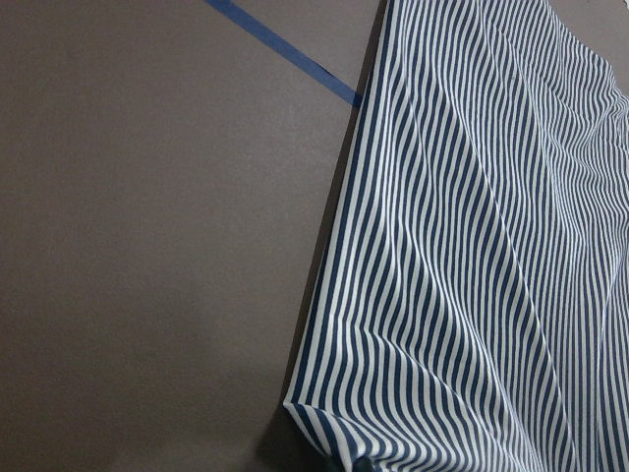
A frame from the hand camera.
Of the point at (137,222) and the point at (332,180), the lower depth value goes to the point at (137,222).
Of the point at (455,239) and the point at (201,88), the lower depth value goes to the point at (201,88).
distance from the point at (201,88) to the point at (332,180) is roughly 7.5 centimetres
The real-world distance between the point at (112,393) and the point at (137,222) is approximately 6.1 centimetres.
